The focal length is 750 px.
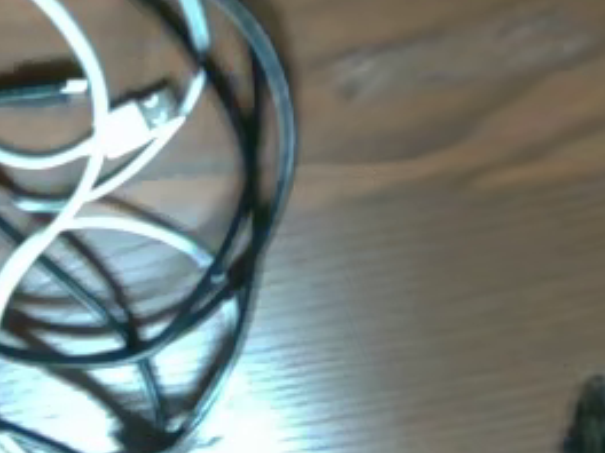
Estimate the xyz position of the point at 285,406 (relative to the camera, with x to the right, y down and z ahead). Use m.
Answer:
(-0.006, 0.063, 0.267)

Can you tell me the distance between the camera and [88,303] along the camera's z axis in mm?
248

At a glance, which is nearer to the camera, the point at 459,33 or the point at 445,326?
the point at 459,33

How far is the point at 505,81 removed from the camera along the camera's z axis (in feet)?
0.80

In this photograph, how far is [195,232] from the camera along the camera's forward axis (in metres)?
0.25

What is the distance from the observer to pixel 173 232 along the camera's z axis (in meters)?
0.25

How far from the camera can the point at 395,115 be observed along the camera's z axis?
0.24m

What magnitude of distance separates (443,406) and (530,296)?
0.164ft

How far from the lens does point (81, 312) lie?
25.1 centimetres

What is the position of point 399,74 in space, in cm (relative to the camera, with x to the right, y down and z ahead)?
(3.1, -4.9, 24.0)

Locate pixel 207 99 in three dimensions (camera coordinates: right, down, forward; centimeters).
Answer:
(-3.1, -4.1, 23.7)

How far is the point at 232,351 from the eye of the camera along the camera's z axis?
25.8cm

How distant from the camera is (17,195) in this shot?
0.24 m

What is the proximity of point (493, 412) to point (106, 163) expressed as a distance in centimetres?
16.2

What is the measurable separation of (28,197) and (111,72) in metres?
0.05

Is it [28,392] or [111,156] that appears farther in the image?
[28,392]

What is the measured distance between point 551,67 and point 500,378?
0.361 feet

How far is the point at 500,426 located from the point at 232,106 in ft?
0.49

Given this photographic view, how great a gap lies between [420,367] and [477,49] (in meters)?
0.11

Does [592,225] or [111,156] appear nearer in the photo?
[111,156]

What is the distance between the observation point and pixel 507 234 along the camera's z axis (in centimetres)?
25.8
